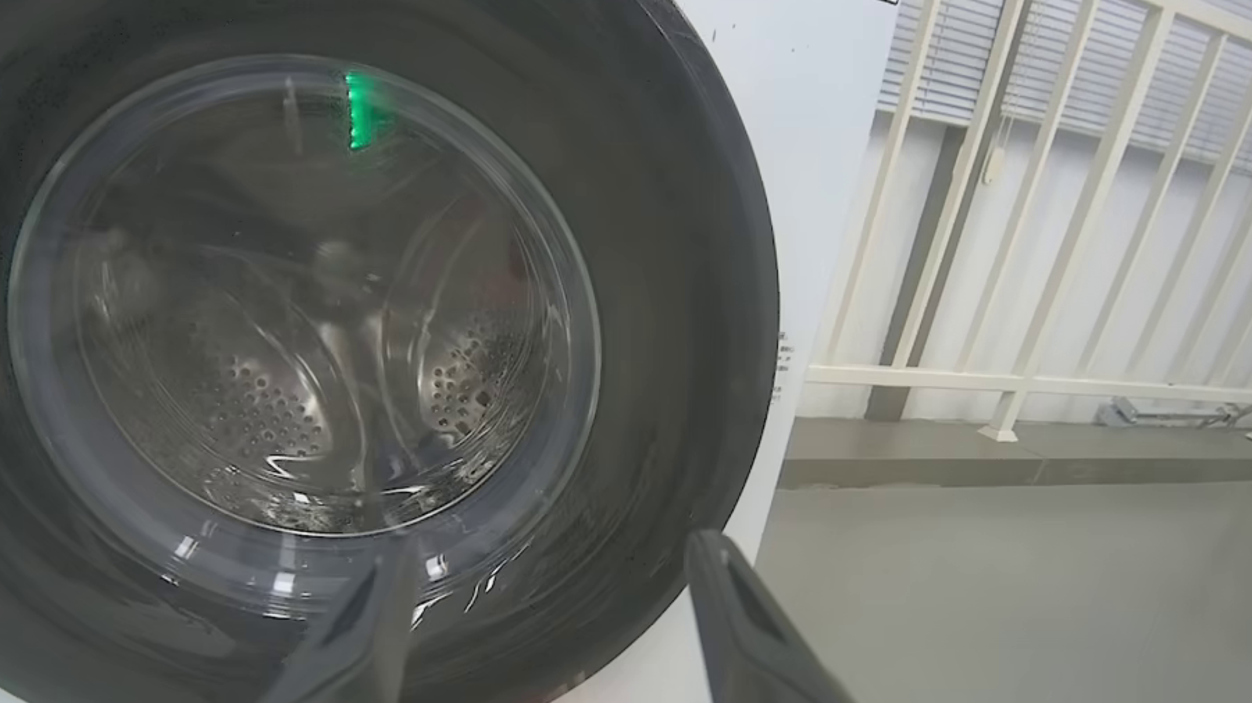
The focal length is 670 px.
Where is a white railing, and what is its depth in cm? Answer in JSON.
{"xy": [1191, 317], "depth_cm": 159.9}
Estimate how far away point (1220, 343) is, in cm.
165.1
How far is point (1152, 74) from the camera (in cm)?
124.7
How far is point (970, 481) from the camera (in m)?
1.503
